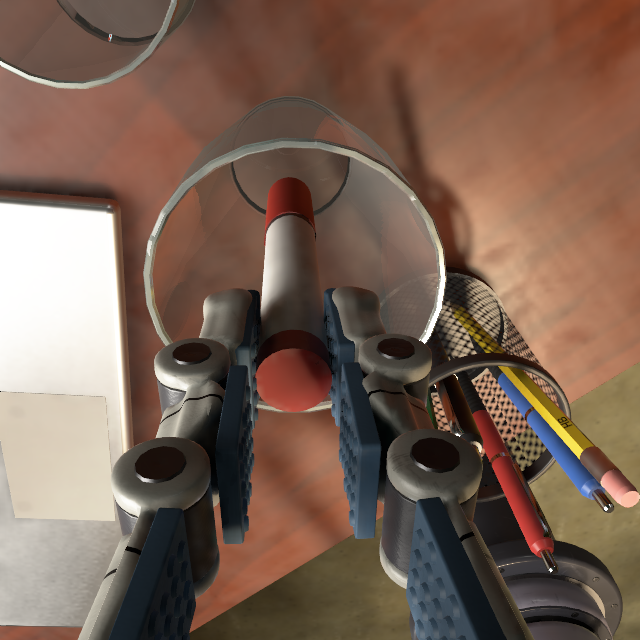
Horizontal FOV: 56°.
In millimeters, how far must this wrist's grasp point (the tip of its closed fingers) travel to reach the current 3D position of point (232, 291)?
24

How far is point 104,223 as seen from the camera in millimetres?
298

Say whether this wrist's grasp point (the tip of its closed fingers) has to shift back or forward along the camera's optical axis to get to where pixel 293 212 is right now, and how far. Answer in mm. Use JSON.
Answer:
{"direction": "forward", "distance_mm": 68}

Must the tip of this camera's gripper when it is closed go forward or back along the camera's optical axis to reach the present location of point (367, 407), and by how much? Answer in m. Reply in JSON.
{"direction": "back", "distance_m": 0.032}

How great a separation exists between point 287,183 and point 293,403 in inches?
4.85

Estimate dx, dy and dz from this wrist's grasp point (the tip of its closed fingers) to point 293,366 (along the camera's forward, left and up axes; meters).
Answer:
(-0.007, 0.000, 0.000)

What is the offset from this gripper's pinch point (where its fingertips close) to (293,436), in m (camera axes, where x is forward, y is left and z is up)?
(0.250, 0.011, -0.065)

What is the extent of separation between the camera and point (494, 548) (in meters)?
0.46

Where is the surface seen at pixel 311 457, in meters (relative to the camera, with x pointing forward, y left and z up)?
(0.399, 0.006, -0.091)

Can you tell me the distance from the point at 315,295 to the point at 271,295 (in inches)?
0.46

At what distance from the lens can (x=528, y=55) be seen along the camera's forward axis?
0.29 metres

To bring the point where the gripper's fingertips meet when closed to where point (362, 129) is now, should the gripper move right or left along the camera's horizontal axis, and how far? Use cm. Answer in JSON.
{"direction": "right", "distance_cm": 2.7}

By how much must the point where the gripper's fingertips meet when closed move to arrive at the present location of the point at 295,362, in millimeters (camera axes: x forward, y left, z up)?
(-7, -1, 1)

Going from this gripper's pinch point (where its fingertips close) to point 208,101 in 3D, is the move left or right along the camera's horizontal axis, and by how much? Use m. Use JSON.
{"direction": "left", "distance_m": 0.047}

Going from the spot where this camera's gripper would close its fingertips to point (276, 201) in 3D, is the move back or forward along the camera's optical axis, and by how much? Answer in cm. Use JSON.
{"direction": "forward", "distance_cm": 8.2}

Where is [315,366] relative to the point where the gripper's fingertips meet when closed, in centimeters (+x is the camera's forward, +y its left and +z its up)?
(-0.6, -0.5, 0.0)

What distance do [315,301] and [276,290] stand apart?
0.01 m

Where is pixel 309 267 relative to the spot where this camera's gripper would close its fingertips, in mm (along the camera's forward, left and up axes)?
(33, -3, 25)

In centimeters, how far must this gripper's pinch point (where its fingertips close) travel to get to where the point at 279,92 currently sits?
19.0

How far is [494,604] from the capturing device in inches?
2.89
